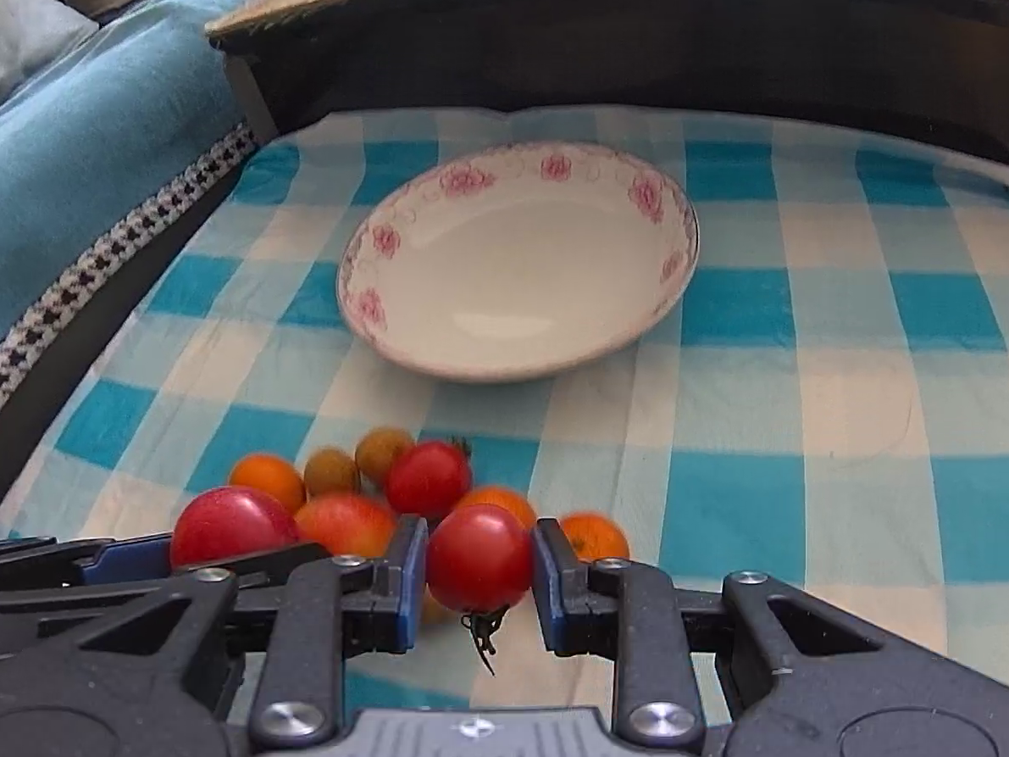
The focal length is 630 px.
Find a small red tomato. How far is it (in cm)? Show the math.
Location: (480, 556)
Endpoints: (479, 503), (479, 613)
Size in the image = 613 − 503 = 110 px
Physical size ≈ 2.4 cm
Depth = focal length × physical size / size in the image = 630 × 2.4 / 110 = 13.7 cm
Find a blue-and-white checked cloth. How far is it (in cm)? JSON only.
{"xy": [851, 408], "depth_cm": 23.6}
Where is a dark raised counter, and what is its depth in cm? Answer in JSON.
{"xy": [682, 26], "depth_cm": 30.7}
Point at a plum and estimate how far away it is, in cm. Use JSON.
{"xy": [229, 526], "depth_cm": 18.0}
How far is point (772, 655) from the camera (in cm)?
6.6
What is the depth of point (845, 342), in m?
0.258
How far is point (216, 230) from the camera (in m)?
0.434
